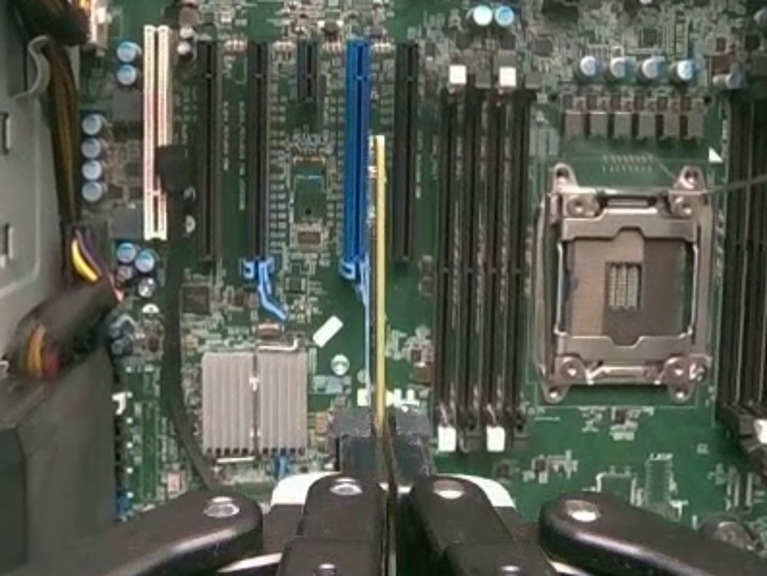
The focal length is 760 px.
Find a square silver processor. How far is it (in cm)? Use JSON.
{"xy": [626, 283], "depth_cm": 32.6}
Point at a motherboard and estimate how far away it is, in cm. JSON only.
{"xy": [472, 205], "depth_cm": 32.1}
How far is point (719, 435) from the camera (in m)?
0.333
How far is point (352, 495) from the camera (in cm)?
10.9
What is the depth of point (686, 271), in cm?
32.5
